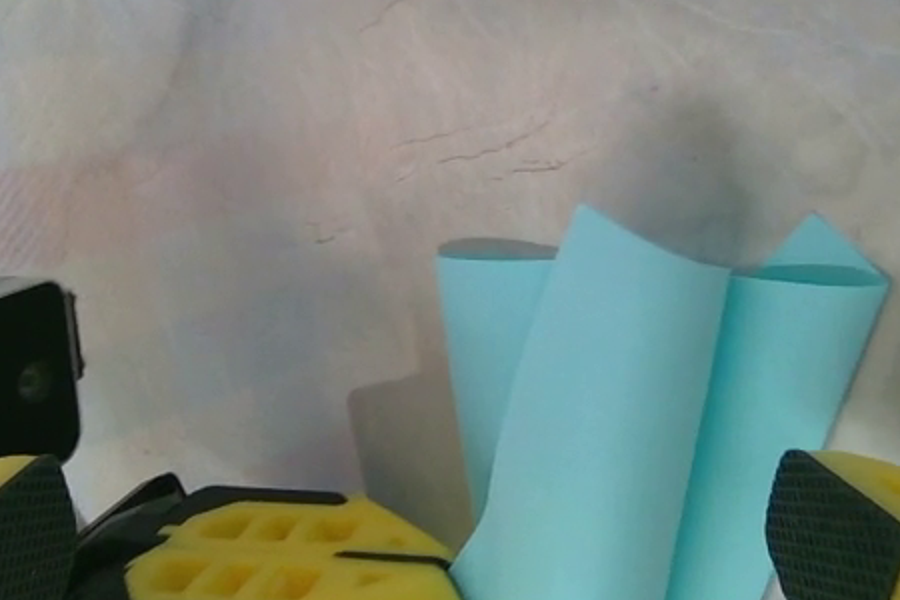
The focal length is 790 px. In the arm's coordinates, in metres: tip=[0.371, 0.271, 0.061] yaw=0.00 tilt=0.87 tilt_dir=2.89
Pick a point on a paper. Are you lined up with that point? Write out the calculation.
Paper: pixel (605, 443)
Spot straight below the gripper: (598, 394)
Offset right in the image: about 0.002 m
Offset up in the image: about -0.007 m
Image right, in the arm's axes = (cos(yaw), sin(yaw)) = (cos(0.00), sin(0.00)) = (1.000, 0.000)
Image up, in the arm's axes = (-sin(yaw), cos(yaw)) = (0.000, 1.000)
Move = offset right * image right + offset up * image up = 0.002 * (1.000, 0.000) + (-0.007) * (0.000, 1.000) = (0.002, -0.007) m
Goal = tip + move = (0.371, 0.271) + (0.002, -0.007) = (0.373, 0.264) m
Distance to move = sqrt(0.002^2 + (-0.007)^2) = 0.007 m
Lined up (within 0.02 m)? 0.007 < 0.02, so yes
